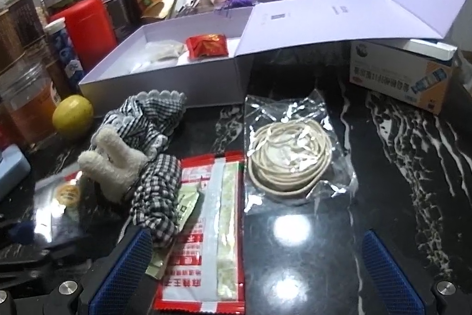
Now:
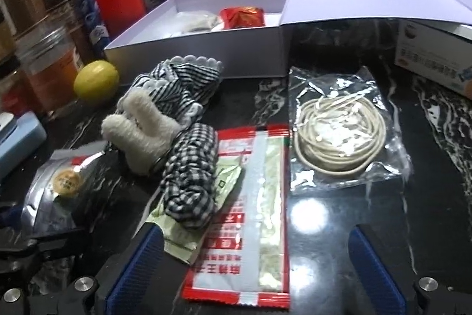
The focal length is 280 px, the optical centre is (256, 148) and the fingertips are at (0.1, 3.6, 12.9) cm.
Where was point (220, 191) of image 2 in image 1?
[181, 215]
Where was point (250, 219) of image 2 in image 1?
[209, 238]
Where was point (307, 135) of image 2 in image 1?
[259, 160]
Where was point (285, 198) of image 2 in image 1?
[239, 218]
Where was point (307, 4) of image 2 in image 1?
[263, 31]
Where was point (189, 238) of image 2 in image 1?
[157, 257]
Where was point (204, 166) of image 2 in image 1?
[165, 194]
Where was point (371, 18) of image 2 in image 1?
[321, 43]
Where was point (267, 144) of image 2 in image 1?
[224, 170]
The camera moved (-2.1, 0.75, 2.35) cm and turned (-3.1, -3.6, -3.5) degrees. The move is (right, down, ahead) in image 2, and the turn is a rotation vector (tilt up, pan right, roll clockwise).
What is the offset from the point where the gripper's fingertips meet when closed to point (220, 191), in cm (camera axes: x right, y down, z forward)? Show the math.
Same point in image 1: (181, 215)
Lens distortion: too large to triangulate
Estimated depth ≈ 17.3 cm
Right of the camera = (x − centre x) × depth ÷ focal length = (220 − 256) × 17.3 ÷ 280 = -2.2 cm
Down from the camera = (y − centre y) × depth ÷ focal length = (191 − 148) × 17.3 ÷ 280 = 2.7 cm
From the fingertips = (right, down, depth) − fingertips = (-2.2, 2.7, 17.3) − (0.1, 3.6, 12.9) = (-2.3, -0.9, 4.4) cm
Would the fingertips close on that exact spot? no
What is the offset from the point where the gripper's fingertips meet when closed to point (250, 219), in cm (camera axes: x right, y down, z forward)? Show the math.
Same point in image 1: (209, 238)
Lens distortion: too large to triangulate
Estimated depth ≈ 16.5 cm
Right of the camera = (x − centre x) × depth ÷ focal length = (250 − 256) × 16.5 ÷ 280 = -0.4 cm
Down from the camera = (y − centre y) × depth ÷ focal length = (219 − 148) × 16.5 ÷ 280 = 4.2 cm
From the fingertips = (right, down, depth) − fingertips = (-0.4, 4.2, 16.5) − (0.1, 3.6, 12.9) = (-0.5, 0.6, 3.6) cm
Would the fingertips close on that exact spot? no
